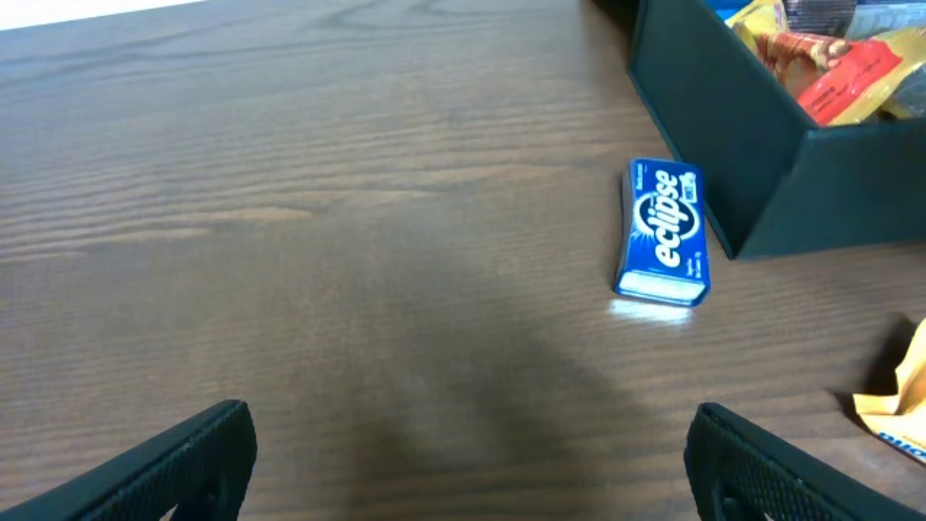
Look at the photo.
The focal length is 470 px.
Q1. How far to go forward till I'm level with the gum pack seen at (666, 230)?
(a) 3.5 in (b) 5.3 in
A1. b

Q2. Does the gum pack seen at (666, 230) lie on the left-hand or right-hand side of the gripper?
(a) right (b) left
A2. a

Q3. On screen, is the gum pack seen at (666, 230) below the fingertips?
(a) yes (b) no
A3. b

